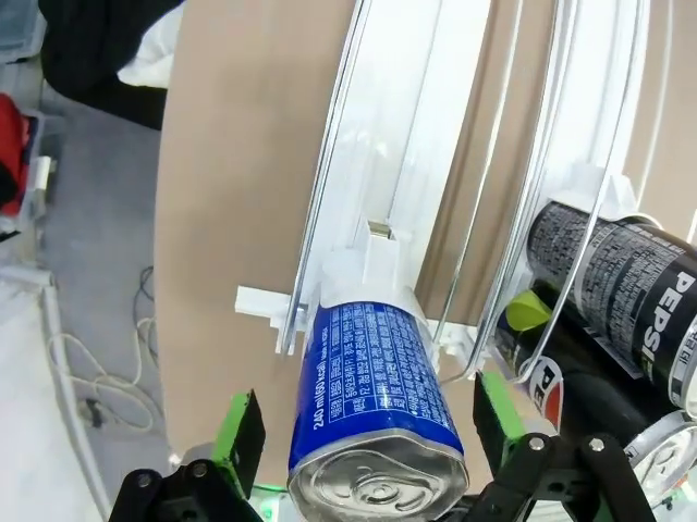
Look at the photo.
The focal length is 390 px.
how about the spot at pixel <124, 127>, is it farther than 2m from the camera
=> no
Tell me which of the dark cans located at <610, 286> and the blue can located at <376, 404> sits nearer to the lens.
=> the blue can
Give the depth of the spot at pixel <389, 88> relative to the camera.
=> 0.19m
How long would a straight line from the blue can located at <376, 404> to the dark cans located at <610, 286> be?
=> 0.11m
